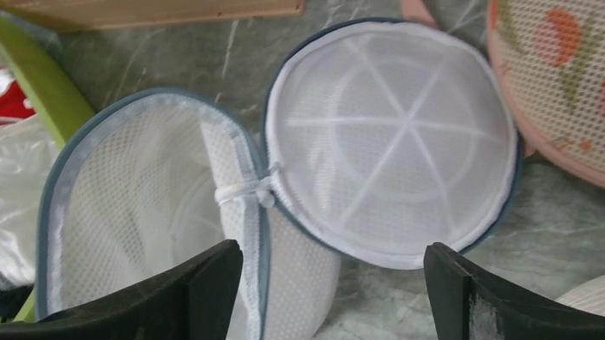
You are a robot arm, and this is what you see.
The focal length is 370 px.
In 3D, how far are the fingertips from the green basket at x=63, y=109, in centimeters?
32.9 centimeters

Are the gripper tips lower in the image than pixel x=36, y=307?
no

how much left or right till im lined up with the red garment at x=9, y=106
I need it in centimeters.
left by 32.6 centimeters

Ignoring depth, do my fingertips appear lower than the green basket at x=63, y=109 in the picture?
yes

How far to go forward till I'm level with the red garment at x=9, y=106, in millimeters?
223 millimeters

